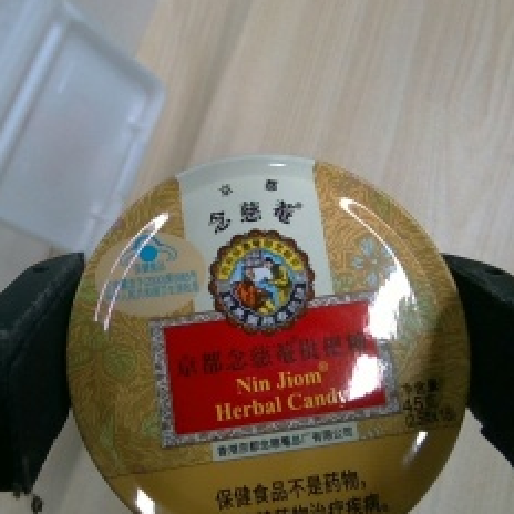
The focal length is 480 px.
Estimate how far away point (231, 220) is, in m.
0.08
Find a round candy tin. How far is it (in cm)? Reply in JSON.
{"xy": [266, 348], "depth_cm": 7.8}
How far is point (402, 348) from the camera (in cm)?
7.9
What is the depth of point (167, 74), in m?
0.23
